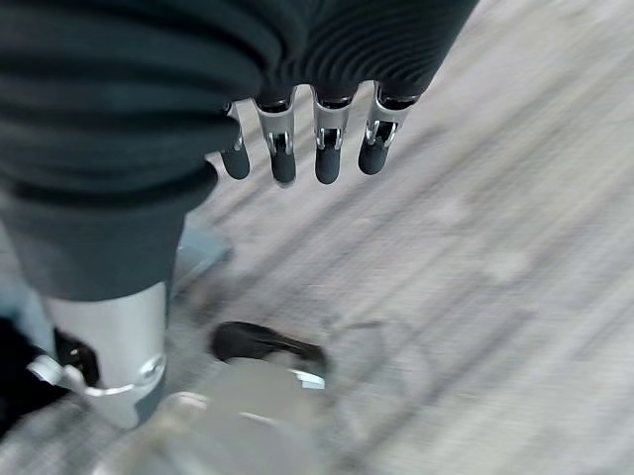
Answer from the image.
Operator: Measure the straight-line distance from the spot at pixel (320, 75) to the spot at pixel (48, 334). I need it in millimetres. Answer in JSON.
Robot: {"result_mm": 327}
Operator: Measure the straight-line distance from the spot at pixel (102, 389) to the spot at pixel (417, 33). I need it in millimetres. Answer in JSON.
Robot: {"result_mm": 124}
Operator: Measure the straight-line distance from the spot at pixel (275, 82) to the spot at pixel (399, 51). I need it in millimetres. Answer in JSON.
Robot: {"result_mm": 28}
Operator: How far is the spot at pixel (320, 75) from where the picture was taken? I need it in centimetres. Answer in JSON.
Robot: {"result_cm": 7.1}
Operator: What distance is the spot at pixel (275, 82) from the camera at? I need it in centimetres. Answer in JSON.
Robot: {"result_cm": 6.8}
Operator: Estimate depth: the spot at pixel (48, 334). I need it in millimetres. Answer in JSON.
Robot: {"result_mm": 276}
